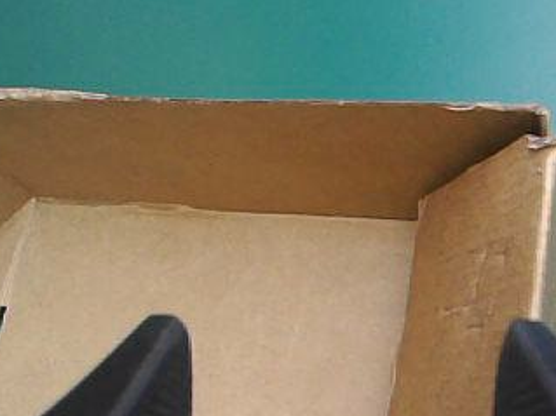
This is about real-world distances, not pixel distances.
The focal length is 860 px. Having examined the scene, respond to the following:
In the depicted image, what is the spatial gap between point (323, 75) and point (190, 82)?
76 mm

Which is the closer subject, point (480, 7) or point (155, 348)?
point (155, 348)

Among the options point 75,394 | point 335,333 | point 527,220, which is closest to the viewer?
point 75,394

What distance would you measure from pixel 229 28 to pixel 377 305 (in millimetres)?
188

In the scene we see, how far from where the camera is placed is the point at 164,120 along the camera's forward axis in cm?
34.4

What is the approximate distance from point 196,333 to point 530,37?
0.207 meters

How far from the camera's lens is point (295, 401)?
0.363 metres

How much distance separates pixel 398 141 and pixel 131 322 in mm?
165

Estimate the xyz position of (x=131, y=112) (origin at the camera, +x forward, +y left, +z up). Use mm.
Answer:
(344, 58, 38)

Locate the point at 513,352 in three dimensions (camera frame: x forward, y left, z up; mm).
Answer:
(109, -30, -18)

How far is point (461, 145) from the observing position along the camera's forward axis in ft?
1.003

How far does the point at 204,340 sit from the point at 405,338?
93mm

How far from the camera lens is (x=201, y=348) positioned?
389mm

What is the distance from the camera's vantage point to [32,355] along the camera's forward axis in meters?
0.423

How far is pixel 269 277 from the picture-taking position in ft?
1.278

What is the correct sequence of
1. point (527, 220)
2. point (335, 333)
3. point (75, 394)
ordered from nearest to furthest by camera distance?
point (75, 394) < point (527, 220) < point (335, 333)

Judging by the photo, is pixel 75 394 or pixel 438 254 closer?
pixel 75 394

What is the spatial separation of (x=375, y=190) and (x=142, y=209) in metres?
0.132

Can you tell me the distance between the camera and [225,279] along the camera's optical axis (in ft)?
1.305

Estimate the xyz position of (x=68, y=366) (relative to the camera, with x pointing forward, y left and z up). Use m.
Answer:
(0.412, 0.096, -0.073)

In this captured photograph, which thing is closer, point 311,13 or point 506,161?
point 506,161

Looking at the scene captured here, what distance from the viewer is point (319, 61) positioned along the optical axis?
1.433 feet

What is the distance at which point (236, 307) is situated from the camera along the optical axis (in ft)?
1.279
